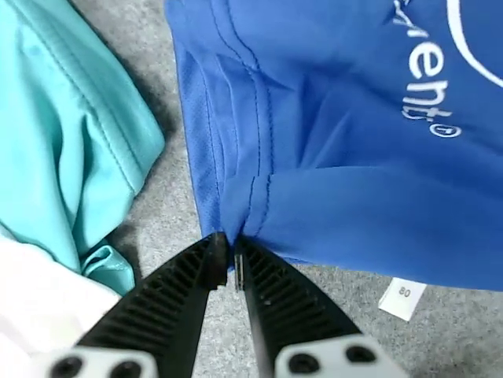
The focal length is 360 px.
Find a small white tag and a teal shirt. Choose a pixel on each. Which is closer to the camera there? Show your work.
Small white tag: pixel (402, 297), depth ≈ 20.5 cm
Teal shirt: pixel (71, 135), depth ≈ 15.5 cm
Comparison: 15.5 < 20.5
Closer: teal shirt
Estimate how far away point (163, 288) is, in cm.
9.9
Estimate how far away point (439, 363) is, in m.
0.220
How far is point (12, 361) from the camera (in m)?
0.202
